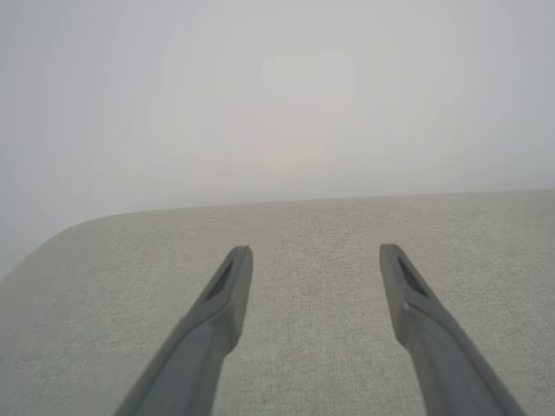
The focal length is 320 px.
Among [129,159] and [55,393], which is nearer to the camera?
[55,393]

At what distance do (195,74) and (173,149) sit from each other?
14.4 centimetres

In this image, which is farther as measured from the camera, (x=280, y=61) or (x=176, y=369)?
(x=280, y=61)

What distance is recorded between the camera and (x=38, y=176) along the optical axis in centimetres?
65.1

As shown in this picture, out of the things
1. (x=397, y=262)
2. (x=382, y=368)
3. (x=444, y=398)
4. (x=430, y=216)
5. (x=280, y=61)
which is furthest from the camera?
(x=280, y=61)

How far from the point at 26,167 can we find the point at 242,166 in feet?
1.298

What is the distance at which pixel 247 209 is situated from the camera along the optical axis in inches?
17.74

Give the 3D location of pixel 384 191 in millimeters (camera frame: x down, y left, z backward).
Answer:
(-35, -224, -657)

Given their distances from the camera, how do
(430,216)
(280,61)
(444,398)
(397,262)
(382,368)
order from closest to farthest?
(444,398)
(397,262)
(382,368)
(430,216)
(280,61)

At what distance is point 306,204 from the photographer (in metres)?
0.446

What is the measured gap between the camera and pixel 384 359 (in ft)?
0.740

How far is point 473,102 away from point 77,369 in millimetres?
688

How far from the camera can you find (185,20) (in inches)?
20.11

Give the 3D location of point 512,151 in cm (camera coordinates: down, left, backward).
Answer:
(-11.8, -49.2, -61.4)

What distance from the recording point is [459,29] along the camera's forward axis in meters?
0.507

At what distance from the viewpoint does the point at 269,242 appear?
36.9cm

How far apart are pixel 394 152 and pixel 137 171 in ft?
1.625

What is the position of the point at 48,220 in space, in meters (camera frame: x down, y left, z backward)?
(0.025, 0.454, -0.695)

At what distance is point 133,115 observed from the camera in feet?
1.943

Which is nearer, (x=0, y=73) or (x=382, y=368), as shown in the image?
(x=382, y=368)

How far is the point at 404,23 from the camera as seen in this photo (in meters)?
0.504

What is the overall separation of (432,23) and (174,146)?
0.501 metres

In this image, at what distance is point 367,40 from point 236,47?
0.712 ft
